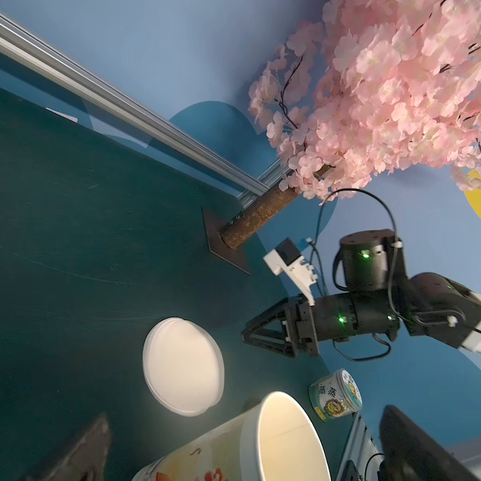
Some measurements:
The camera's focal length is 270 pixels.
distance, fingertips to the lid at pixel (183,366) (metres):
0.29
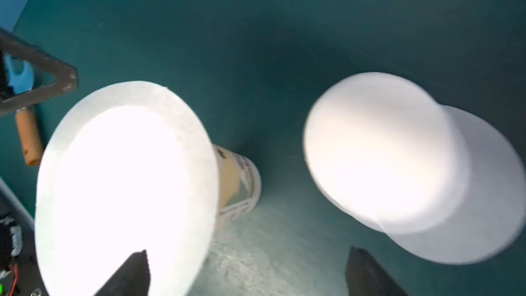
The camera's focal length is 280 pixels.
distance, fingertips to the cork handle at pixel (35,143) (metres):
0.44
